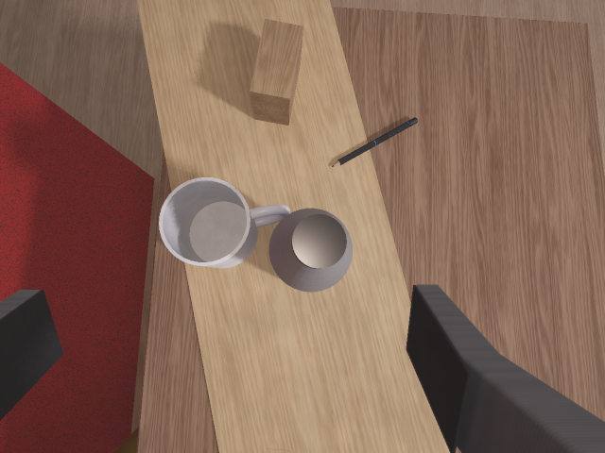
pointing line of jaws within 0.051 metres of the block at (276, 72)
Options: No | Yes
No
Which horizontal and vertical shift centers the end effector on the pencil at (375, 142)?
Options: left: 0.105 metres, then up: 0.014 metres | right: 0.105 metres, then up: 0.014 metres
right: 0.105 metres, then up: 0.014 metres
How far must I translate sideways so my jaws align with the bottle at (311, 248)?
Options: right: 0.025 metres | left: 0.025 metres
right: 0.025 metres
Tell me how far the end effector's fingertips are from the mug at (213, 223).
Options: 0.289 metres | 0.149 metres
0.289 metres
